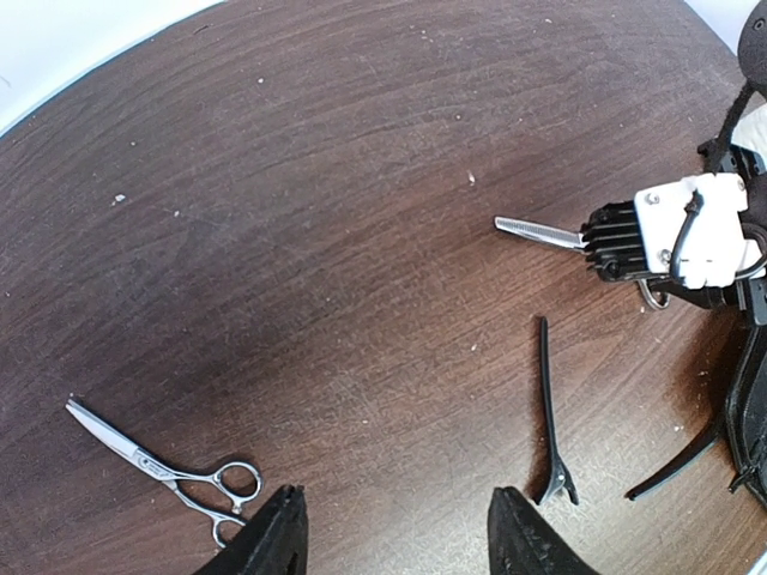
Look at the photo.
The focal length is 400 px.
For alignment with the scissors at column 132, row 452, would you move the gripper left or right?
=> Left
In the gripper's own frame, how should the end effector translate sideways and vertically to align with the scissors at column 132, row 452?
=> Left 16.1 centimetres, down 8.0 centimetres
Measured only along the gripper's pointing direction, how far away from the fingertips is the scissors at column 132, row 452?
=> 7.8 centimetres
